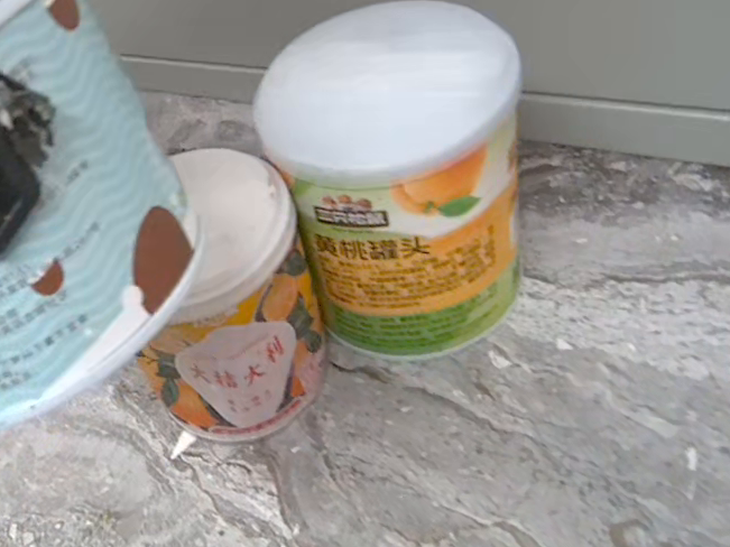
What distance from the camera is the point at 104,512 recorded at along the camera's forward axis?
252 mm

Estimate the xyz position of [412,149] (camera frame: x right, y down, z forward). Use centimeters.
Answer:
(1.0, -3.2, 22.0)

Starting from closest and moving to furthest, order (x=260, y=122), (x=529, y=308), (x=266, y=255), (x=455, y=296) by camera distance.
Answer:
1. (x=266, y=255)
2. (x=260, y=122)
3. (x=455, y=296)
4. (x=529, y=308)

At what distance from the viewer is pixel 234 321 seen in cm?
22.0

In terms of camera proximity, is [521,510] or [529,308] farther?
[529,308]

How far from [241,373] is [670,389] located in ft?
0.41

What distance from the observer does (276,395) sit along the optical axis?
25.1 centimetres

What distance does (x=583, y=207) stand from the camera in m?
0.32

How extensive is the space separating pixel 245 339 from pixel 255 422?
4.1 cm

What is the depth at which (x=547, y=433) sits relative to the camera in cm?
26.0

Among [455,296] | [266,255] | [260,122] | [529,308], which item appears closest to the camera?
[266,255]

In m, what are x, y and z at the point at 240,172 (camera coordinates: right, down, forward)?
(-0.039, -0.030, 0.240)

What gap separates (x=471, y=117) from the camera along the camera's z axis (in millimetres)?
224

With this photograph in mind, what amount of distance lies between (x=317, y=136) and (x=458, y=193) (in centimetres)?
4.1

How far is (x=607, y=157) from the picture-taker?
1.094 ft

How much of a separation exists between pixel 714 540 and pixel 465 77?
12.8 cm

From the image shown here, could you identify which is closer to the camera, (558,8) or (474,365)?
(474,365)

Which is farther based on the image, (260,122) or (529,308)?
(529,308)

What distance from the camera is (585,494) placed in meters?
0.25

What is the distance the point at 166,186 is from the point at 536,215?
0.20 m

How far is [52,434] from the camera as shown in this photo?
27.5cm

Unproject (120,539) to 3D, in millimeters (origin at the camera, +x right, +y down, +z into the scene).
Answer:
(-81, 85, 245)

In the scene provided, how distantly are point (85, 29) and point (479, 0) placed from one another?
0.21m
